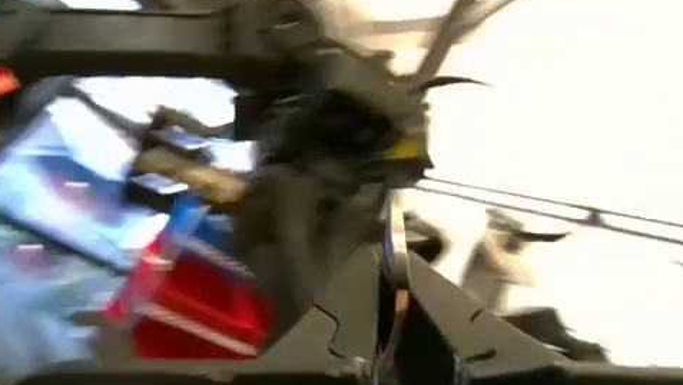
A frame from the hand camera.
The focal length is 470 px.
Can you see whether pixel (636, 126) or pixel (437, 377) is farther from the camera?
A) pixel (636, 126) B) pixel (437, 377)
A
Depth comparison between pixel (574, 232) and pixel (446, 291): which is farther?
A) pixel (574, 232) B) pixel (446, 291)
A
Is the camera closer to pixel (673, 335) than to pixel (242, 219)?
A) No B) Yes
A
Could you work out the distance between pixel (579, 26) and pixel (446, 291)?
A) 269 centimetres B) 126 centimetres
A
is the camera less than 160 centimetres away from pixel (579, 26)
A) Yes B) No
B
Give me the direct distance from pixel (437, 377) to pixel (636, 126).
A) 141 centimetres B) 73 centimetres C) 274 centimetres
C
Find the distance between pixel (574, 232) and pixel (242, 219).
A) 829 centimetres B) 469 centimetres C) 150 centimetres D) 265 centimetres
D
